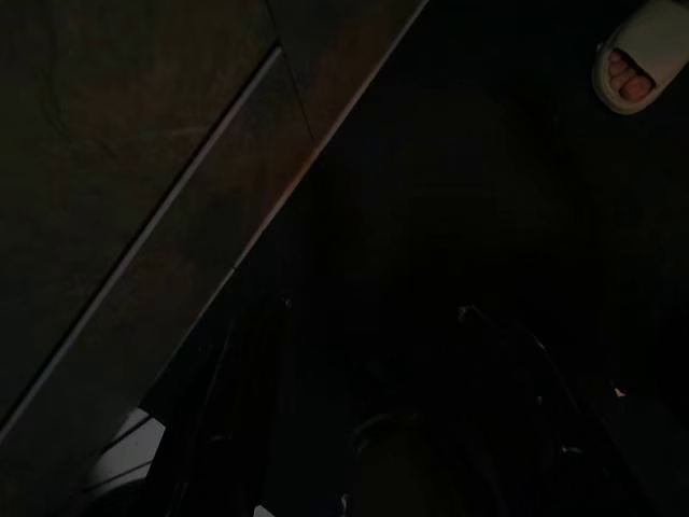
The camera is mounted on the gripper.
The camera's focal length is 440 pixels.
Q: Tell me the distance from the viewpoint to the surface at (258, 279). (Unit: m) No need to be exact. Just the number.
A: 0.68
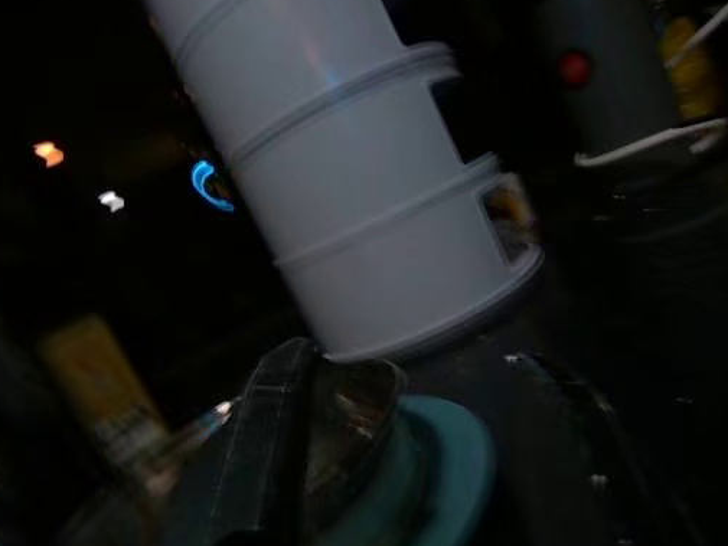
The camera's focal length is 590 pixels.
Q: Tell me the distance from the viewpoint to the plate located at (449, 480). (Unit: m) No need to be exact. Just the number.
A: 0.23
